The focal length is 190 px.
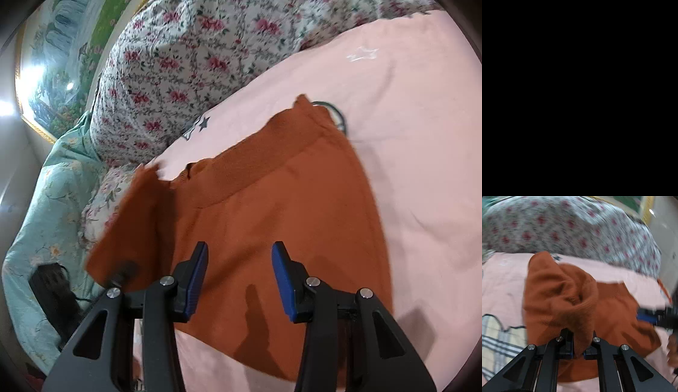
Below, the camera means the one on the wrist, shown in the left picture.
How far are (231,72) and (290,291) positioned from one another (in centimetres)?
43.3

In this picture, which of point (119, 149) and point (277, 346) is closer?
point (277, 346)

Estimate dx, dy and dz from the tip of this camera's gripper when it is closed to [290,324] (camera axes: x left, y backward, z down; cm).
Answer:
(-4.0, 0.9, 6.5)

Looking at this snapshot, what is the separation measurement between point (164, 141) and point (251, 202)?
19.18 inches

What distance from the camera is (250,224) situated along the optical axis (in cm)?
19.7

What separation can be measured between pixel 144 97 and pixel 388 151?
1.820 feet

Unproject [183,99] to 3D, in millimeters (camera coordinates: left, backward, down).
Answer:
(148, -423, -264)

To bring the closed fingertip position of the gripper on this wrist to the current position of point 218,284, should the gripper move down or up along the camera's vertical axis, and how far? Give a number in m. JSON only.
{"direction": "down", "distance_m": 0.059}

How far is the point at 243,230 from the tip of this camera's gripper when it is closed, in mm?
69

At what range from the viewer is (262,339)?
0.129 meters

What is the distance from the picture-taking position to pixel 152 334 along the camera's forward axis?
0.045 metres

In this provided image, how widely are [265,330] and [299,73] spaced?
0.372m

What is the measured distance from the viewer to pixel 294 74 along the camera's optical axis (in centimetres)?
27.1

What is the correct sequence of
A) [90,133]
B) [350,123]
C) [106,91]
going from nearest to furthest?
1. [350,123]
2. [106,91]
3. [90,133]

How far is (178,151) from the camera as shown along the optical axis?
0.487 m

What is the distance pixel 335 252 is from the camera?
0.404ft

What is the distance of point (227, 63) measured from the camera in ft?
1.087

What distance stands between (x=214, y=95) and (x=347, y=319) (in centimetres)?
49.2

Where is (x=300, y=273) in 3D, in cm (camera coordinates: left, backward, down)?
(-3.1, -8.5, 3.8)

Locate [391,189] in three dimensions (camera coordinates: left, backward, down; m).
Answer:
(-0.123, -0.113, -0.008)

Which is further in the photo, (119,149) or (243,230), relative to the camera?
(119,149)

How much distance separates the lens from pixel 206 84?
0.392m

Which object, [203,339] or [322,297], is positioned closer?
[322,297]

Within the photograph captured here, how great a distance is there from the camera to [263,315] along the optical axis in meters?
0.142

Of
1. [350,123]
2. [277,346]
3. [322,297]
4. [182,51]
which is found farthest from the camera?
[182,51]

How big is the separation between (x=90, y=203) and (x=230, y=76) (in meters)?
0.775

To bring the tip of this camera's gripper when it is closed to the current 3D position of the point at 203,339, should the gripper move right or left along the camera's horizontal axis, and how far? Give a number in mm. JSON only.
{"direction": "left", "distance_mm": 44}
